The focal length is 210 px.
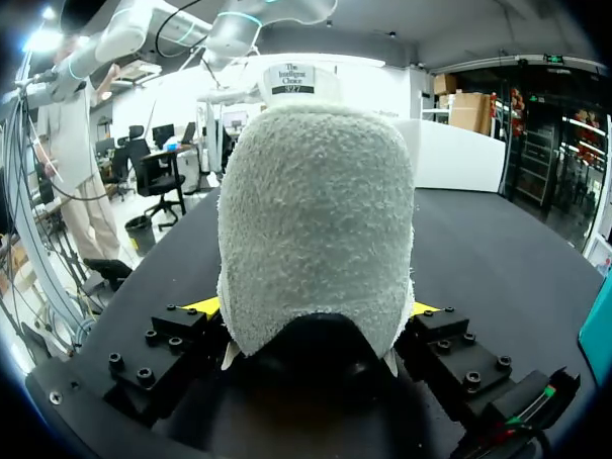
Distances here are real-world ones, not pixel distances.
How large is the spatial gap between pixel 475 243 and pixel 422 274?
0.116m

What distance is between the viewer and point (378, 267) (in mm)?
61

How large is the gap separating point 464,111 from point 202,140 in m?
3.695

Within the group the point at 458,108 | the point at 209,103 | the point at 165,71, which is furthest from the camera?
the point at 165,71

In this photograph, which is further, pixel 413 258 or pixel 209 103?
pixel 209 103

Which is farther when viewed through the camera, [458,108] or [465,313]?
[458,108]

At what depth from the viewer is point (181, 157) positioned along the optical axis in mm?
2232

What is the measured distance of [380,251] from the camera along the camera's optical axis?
0.060 m

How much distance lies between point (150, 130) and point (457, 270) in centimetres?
602.2

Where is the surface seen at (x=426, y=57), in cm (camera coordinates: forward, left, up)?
(313.2, -275.5, 396.6)

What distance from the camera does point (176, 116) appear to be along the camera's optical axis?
3.816m

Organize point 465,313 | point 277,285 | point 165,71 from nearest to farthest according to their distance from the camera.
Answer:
1. point 277,285
2. point 465,313
3. point 165,71

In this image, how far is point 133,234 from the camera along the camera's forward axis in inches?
50.69

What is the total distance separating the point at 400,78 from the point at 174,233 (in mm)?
5634

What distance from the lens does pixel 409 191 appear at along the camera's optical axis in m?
0.061

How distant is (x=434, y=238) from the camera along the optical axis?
21.7 cm

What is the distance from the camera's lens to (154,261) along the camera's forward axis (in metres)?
0.182

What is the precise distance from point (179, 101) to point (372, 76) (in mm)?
4524

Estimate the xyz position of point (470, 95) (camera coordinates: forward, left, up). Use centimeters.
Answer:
(203.9, -250.3, 202.4)

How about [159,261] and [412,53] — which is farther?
[412,53]

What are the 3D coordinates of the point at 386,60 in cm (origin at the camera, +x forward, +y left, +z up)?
(352.6, -183.9, 389.3)

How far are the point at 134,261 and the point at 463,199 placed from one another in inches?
79.33

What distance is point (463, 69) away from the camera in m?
2.492
